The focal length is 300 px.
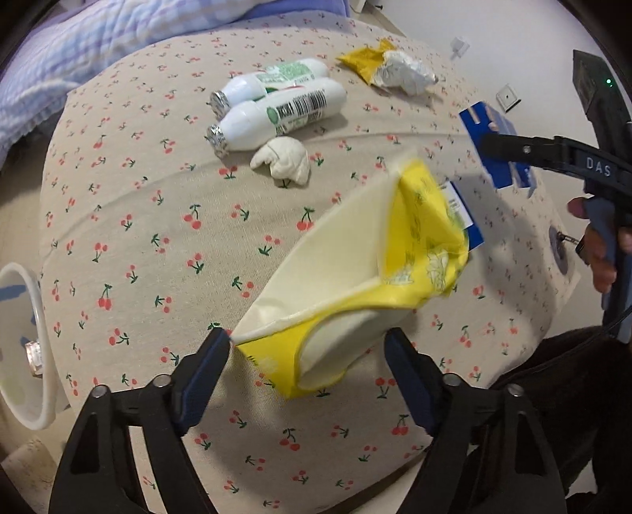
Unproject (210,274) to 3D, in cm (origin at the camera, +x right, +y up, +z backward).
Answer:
(-6.1, -0.4, -14.2)

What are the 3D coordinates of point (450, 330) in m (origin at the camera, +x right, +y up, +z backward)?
(0.109, -0.049, -0.162)

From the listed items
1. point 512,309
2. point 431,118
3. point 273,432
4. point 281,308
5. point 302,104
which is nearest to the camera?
point 281,308

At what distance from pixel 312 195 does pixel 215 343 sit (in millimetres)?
119

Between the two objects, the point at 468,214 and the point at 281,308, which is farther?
the point at 468,214

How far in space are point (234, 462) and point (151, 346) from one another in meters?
0.093

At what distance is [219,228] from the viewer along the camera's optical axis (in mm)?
149

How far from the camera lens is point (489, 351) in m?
0.165

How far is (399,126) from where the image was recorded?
0.674ft

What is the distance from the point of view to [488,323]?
6.75 inches

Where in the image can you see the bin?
[24, 356]

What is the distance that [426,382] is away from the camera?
0.065 m

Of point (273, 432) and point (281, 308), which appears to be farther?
point (273, 432)

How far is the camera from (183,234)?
0.472 feet

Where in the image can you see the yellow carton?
(356,285)

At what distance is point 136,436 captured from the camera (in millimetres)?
105

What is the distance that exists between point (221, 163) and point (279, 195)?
2.06 inches

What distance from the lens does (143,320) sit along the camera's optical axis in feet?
0.415

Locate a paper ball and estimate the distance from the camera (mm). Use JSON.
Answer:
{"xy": [283, 162], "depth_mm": 149}

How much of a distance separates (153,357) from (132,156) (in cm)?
16.1
